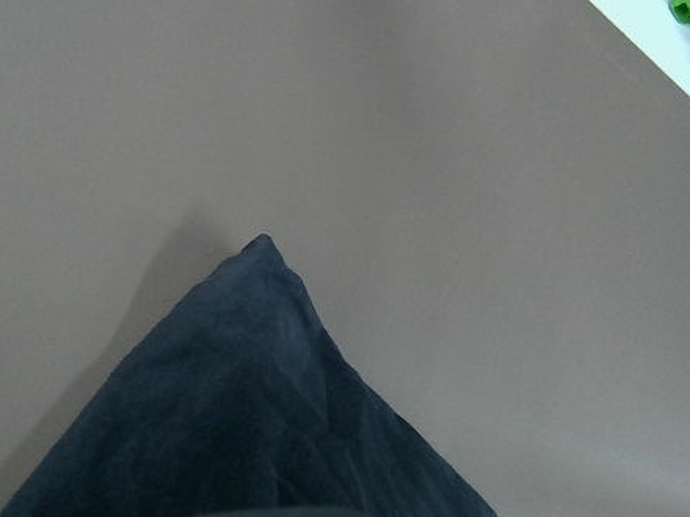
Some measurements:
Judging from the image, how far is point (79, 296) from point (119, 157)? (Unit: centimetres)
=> 6.4 cm
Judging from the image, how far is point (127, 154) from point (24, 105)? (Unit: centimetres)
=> 4.4 cm
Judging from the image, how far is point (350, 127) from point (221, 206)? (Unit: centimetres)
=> 10.1 cm
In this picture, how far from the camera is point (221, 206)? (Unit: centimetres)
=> 33.2 cm
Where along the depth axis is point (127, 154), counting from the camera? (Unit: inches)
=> 12.1 in
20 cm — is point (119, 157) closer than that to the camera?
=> no
